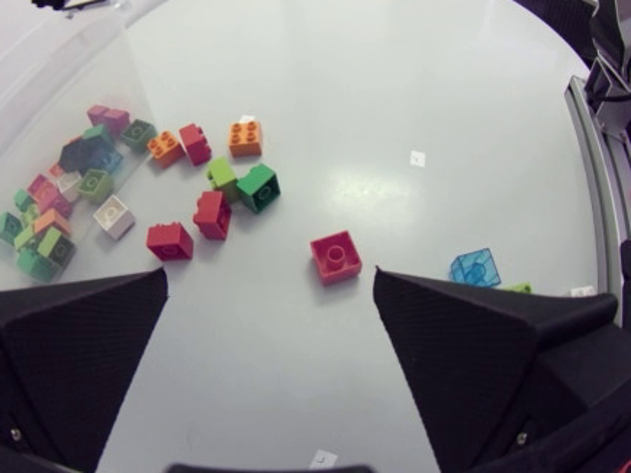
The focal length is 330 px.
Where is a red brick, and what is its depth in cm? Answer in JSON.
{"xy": [334, 256], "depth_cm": 24.9}
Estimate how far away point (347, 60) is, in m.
0.420
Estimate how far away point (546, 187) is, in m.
0.256
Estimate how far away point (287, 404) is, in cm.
20.2
